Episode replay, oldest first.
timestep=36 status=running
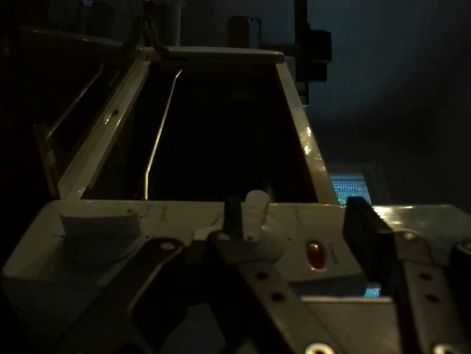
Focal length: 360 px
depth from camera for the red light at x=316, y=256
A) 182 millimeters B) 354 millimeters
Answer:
A)
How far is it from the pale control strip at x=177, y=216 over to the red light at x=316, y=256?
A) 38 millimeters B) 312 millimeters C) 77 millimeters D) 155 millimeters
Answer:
C)
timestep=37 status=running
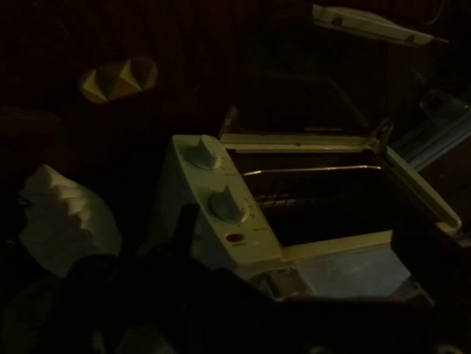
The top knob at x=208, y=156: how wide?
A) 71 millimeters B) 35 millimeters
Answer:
B)
